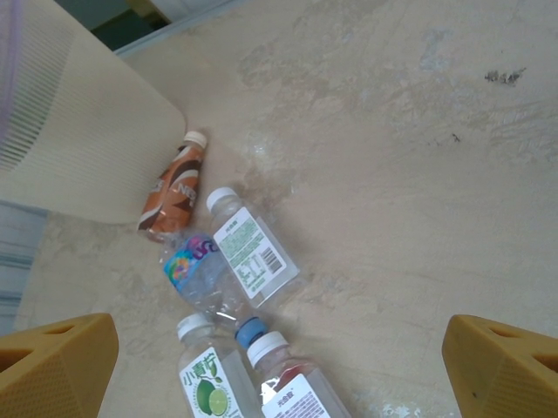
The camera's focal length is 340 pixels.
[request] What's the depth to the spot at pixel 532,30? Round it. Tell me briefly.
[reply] It's roughly 33 cm from the lens.
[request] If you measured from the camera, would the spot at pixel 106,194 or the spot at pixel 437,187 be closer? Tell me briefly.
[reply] Pretty sure it's the spot at pixel 437,187.
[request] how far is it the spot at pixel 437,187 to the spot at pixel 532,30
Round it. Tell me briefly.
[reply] Estimated: 18 cm.
